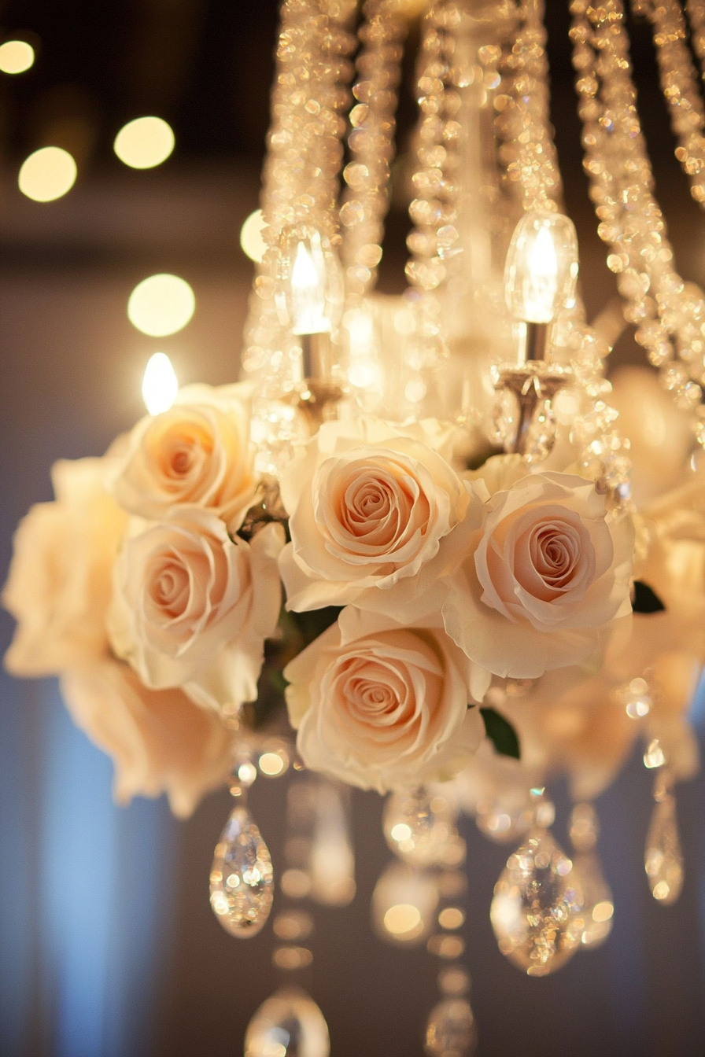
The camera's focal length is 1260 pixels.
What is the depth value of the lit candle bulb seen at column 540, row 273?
Around 0.575m.
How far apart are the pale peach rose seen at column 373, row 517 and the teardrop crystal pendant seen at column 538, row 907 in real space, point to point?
Around 0.204m.
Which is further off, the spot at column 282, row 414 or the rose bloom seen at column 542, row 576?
The spot at column 282, row 414.
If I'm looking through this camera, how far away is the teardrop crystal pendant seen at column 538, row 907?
Around 0.586m.
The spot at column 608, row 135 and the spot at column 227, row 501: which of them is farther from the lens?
The spot at column 608, row 135.
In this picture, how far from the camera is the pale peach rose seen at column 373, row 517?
Around 0.531m.
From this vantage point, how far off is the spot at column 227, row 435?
Around 0.602m.
